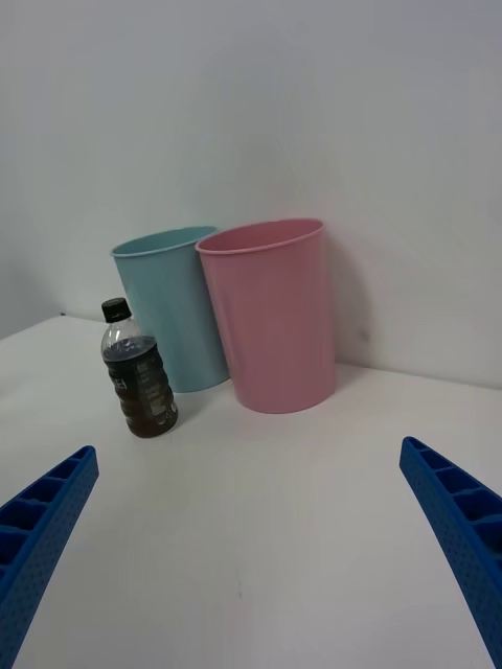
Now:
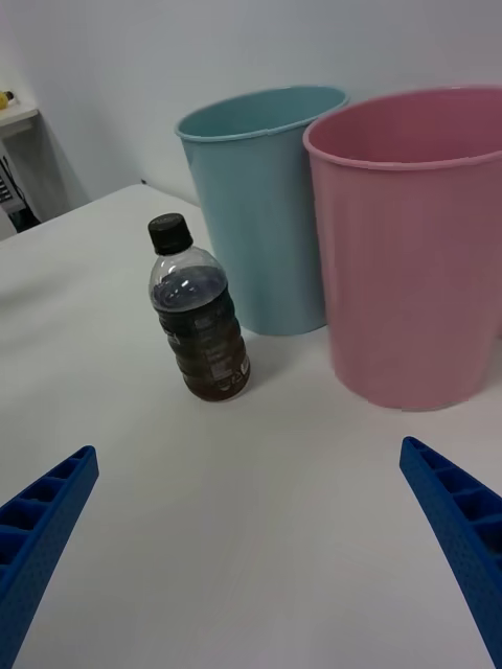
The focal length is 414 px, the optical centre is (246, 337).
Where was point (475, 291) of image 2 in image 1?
[305, 317]
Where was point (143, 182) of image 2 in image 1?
[63, 314]
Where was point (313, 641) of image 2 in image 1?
[249, 543]
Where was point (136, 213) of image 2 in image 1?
[61, 335]
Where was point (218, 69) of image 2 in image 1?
[128, 222]
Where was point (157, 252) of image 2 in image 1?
[107, 321]
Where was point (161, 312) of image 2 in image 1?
[111, 363]
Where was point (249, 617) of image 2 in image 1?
[203, 545]
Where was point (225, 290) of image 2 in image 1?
[155, 345]
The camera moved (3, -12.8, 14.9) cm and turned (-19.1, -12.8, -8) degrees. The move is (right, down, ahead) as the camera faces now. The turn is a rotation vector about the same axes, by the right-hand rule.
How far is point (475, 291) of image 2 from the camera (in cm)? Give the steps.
Same point in image 1: (305, 317)
Lens distortion: small
With the camera's turn undone = (305, 317) rotated by (19.1, 12.8, 8) degrees = (426, 182)
Shift in y = 182 - 291 = -109 px
Pixels from centre = 182 - 337 = -155 px
Depth = (focal length × move down - pixels from centre × move ahead) / shift = (414 × (-12.8) - (-155) × 14.9) / (-109) = (-5299.2 - (-2309.5)) / (-109) = -2989.7 / (-109) = 27.4 cm
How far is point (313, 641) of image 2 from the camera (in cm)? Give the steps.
Same point in image 1: (249, 543)
Lens distortion: too large to triangulate
Estimated depth ≈ 25.2 cm
